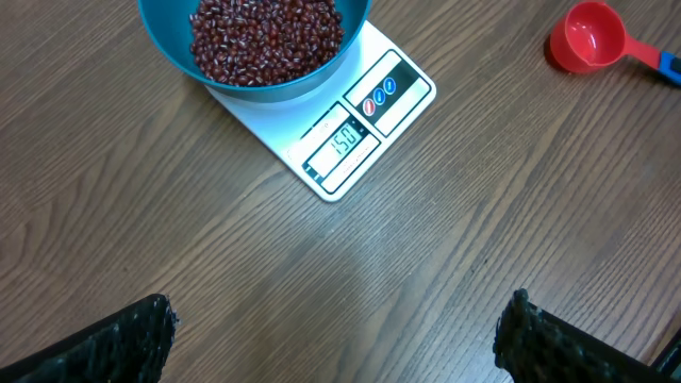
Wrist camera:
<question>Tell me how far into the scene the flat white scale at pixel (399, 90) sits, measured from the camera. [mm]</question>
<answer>roughly 322 mm</answer>
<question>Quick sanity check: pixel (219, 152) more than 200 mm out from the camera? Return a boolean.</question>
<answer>true</answer>
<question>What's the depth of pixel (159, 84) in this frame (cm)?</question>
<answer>roughly 33.8 cm</answer>
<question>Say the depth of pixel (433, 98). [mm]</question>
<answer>roughly 326 mm</answer>
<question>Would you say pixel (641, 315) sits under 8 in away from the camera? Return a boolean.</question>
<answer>false</answer>
